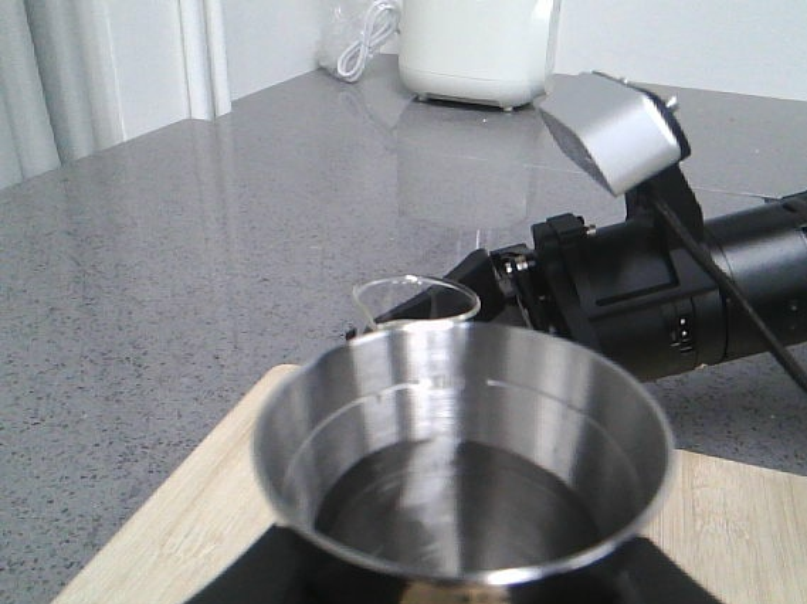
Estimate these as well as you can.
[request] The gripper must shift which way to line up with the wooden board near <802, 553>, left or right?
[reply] right
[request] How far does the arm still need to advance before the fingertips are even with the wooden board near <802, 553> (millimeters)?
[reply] 115
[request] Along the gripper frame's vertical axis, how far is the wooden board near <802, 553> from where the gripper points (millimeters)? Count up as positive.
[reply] -104
